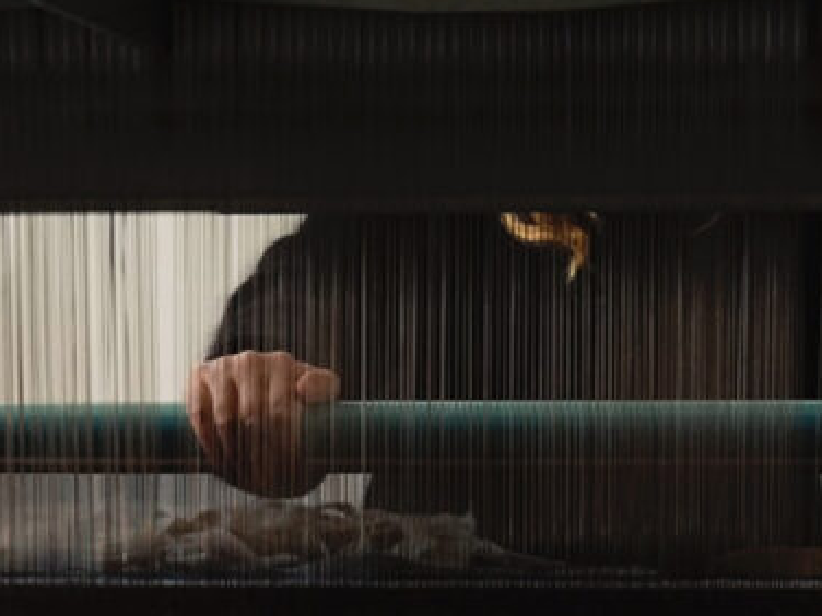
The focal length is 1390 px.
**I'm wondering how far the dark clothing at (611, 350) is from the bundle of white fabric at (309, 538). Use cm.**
28.9 cm

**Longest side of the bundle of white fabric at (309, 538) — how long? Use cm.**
36.0 cm

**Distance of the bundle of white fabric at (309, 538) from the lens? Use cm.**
112.9 cm

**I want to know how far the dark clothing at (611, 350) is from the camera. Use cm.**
110.7 cm

